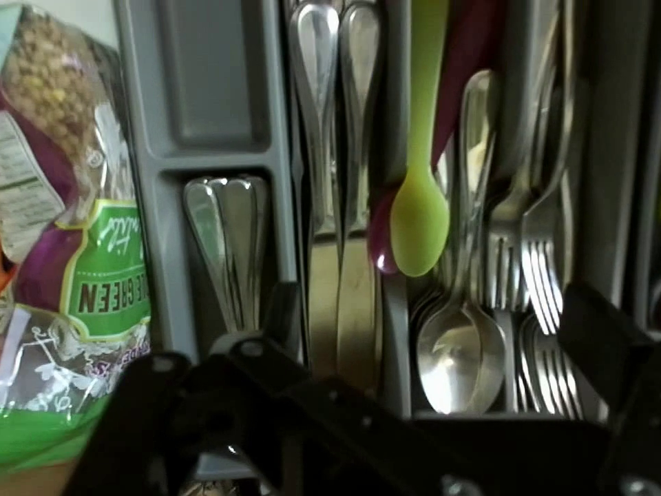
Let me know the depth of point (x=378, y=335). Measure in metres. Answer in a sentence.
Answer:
The camera is separated from point (x=378, y=335) by 0.299 m.
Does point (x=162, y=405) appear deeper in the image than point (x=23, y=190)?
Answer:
No.
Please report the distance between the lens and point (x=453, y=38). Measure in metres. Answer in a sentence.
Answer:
Looking through the camera, point (x=453, y=38) is about 0.259 m away.
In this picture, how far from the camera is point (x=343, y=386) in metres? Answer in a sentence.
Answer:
As far as I can tell, point (x=343, y=386) is 0.096 m from the camera.
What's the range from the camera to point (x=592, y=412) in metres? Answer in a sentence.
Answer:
Point (x=592, y=412) is at a depth of 0.299 m.
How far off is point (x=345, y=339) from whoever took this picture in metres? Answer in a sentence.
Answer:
From the viewpoint of this photo, point (x=345, y=339) is 0.296 m away.
